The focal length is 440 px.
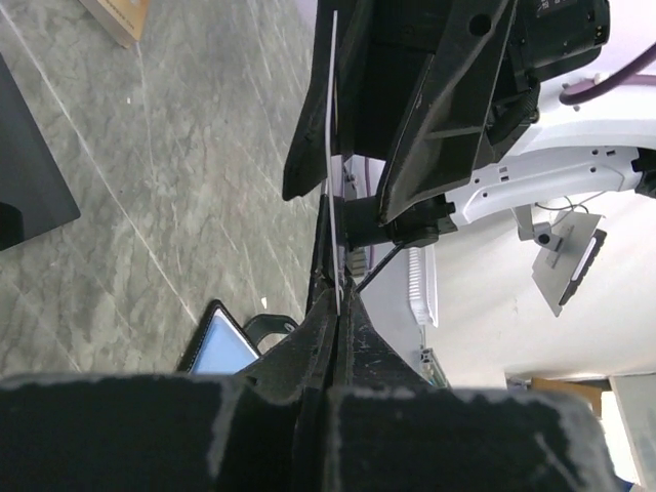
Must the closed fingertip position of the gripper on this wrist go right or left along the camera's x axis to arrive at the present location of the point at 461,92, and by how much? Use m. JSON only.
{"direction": "right", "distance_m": 0.047}

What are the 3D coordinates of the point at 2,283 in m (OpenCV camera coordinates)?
(-0.133, 0.015, 0.190)

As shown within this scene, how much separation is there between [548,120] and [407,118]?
0.227 meters

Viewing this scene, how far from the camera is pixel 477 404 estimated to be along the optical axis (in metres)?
0.032

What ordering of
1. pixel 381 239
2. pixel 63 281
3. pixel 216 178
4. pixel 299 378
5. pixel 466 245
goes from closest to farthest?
pixel 299 378 → pixel 63 281 → pixel 216 178 → pixel 381 239 → pixel 466 245

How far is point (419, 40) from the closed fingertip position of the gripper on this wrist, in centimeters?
10.1

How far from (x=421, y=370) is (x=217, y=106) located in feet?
2.344

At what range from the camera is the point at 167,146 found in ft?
0.988

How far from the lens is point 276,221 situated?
1.397ft

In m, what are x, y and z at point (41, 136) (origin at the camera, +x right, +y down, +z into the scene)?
(-0.135, -0.052, 0.218)

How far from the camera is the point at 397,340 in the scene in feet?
2.514

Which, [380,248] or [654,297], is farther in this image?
[654,297]

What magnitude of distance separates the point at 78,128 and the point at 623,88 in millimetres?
381

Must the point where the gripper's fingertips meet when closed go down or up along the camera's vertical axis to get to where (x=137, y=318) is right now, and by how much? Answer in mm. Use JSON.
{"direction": "down", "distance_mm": 21}

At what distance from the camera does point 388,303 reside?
0.763 meters

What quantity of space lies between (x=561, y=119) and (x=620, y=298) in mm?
1642

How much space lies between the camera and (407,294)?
91.4 centimetres

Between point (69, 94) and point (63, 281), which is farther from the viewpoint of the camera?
point (69, 94)

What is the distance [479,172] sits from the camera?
0.471 meters

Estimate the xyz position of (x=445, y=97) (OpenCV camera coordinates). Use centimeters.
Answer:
(4.3, -5.4, 16.0)

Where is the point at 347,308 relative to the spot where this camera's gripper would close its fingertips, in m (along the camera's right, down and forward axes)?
(0.000, -0.001, -0.027)

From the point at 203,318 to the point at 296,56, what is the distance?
391 millimetres

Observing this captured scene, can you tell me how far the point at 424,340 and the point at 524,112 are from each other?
0.764 metres

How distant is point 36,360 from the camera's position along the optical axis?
196 millimetres

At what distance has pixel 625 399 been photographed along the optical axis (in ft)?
7.480

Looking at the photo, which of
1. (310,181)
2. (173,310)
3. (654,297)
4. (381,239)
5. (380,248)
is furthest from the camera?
(654,297)

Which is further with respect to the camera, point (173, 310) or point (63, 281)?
point (173, 310)
